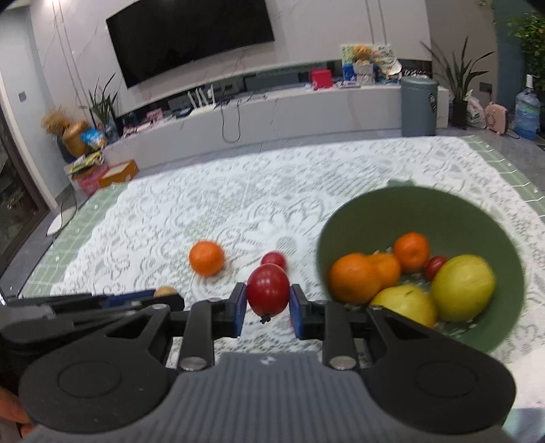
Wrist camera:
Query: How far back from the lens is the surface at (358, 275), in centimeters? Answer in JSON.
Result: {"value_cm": 20.1}
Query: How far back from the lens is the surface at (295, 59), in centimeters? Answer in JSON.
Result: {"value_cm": 154.3}
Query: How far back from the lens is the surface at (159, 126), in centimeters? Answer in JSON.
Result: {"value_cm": 171.8}
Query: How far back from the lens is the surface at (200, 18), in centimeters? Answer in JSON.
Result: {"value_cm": 127.6}
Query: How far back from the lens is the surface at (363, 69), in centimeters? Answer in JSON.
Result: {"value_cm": 143.0}
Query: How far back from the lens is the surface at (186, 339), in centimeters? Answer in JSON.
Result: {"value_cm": 6.8}
